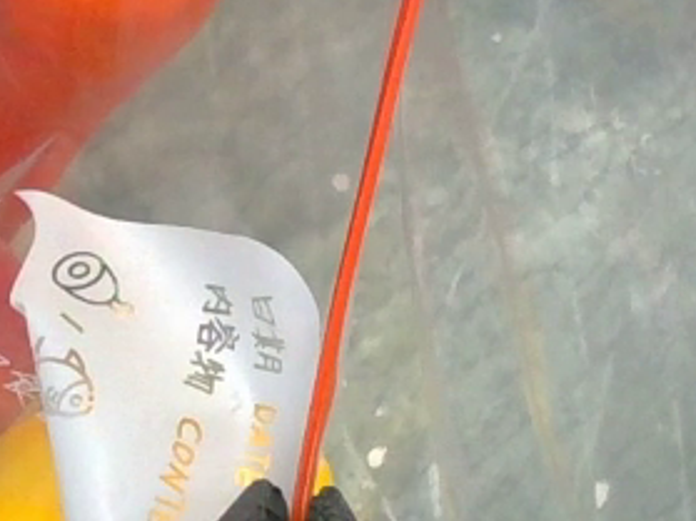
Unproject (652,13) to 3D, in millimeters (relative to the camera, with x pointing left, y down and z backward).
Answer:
(-130, -105, -476)

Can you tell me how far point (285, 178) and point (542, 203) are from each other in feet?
0.372

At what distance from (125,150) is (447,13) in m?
0.145

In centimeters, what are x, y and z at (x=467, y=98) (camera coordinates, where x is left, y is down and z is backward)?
(-4.4, -5.9, -41.0)

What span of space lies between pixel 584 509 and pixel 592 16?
0.661 feet

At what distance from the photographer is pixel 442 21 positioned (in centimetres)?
41.0

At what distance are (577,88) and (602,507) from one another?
16.7 cm

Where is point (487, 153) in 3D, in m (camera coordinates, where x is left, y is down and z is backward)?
(-0.052, -0.039, -0.411)

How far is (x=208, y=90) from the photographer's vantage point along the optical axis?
351 millimetres

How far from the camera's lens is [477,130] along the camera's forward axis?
0.410m

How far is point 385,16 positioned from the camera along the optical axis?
396 millimetres

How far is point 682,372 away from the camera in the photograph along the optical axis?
44.8 cm

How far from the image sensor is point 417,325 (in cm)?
37.9

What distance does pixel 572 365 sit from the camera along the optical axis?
0.415 m

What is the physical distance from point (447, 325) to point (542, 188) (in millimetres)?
74

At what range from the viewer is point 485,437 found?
0.386 meters

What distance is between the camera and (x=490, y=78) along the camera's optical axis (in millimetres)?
419
